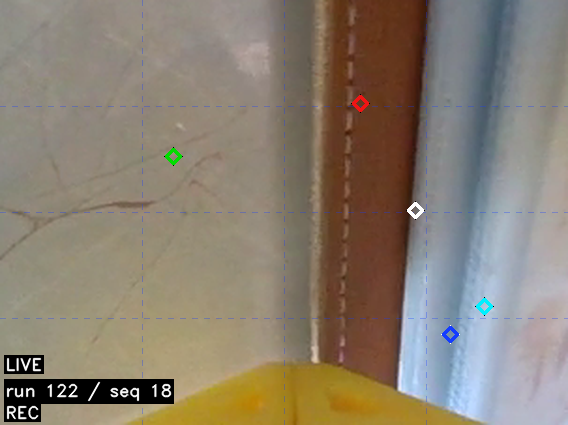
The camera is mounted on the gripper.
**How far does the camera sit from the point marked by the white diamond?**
About 8.9 centimetres

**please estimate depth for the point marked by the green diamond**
About 7.8 centimetres

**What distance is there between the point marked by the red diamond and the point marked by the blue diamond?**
About 4.0 centimetres

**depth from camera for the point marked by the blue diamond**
About 10.3 centimetres

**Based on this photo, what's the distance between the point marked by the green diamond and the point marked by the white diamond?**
About 3.0 centimetres

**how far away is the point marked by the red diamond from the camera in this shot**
About 7.9 centimetres

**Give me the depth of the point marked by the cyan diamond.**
About 10.0 centimetres

